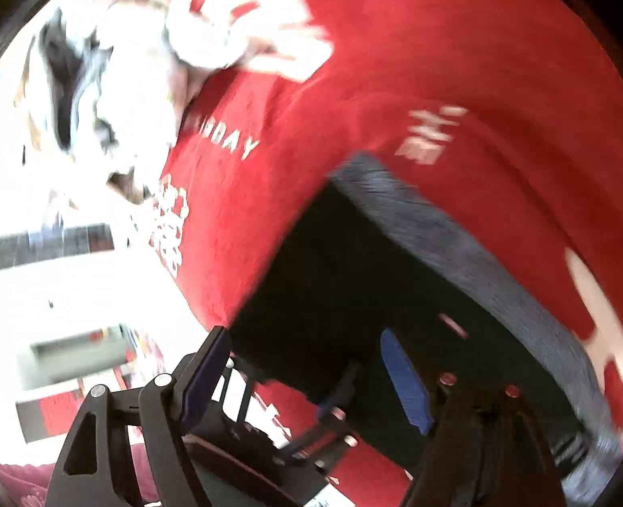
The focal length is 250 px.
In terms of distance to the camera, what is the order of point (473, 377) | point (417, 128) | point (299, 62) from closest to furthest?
point (473, 377) → point (417, 128) → point (299, 62)

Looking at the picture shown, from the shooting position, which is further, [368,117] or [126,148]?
[126,148]

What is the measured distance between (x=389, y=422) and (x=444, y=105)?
0.30 m

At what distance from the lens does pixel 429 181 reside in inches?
7.88

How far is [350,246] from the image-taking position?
215mm

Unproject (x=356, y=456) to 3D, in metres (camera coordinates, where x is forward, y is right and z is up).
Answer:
(0.222, 0.057, -0.246)

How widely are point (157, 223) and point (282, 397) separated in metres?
0.43

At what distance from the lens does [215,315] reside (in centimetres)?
38.2

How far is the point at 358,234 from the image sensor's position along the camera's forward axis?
213mm

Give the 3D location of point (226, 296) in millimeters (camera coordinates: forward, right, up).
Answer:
(366, -133, -66)

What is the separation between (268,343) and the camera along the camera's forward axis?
0.609ft

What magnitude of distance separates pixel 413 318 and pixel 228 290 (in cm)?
27.6

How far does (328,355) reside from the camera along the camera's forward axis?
19.7 cm

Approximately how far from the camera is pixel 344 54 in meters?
0.23

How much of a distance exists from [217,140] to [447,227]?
348mm

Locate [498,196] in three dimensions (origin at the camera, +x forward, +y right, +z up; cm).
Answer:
(16.3, 16.0, 5.1)

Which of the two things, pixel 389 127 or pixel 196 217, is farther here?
pixel 196 217

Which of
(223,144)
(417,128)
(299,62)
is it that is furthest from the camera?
(223,144)

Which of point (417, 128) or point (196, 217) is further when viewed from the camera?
point (196, 217)

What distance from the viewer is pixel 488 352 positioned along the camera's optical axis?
0.15 m

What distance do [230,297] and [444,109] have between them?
365 mm

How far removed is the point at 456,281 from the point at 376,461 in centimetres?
22.8

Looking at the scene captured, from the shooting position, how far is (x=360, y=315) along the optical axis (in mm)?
205
